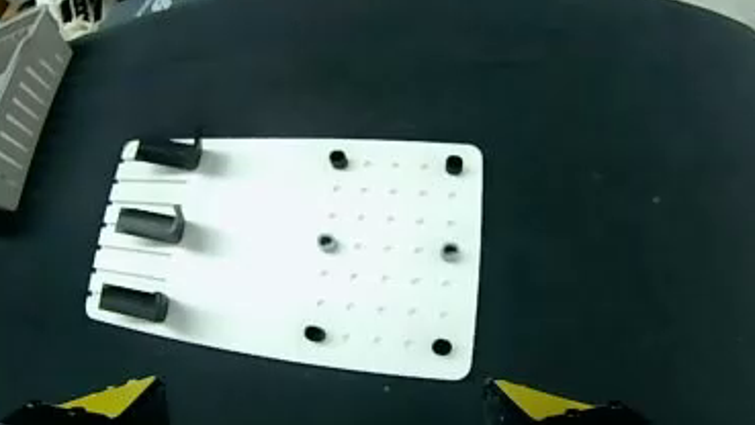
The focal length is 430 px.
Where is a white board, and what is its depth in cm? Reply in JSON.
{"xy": [250, 276], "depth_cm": 29.5}
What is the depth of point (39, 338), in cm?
33.1
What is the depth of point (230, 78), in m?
0.362
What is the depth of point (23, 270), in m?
0.358
